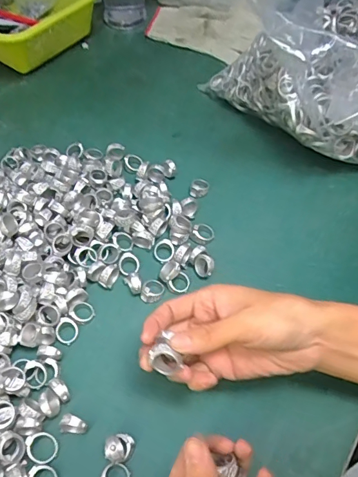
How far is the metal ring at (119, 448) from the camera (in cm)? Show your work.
Edges: (103, 447), (134, 447)
Physical span: about 2.3 cm
Apparent span = 134 - 103 = 31 px
Focal length: about 440 px
Distance = focal length * physical span / apparent span = 440 * 2.3 / 31 = 32.6 cm
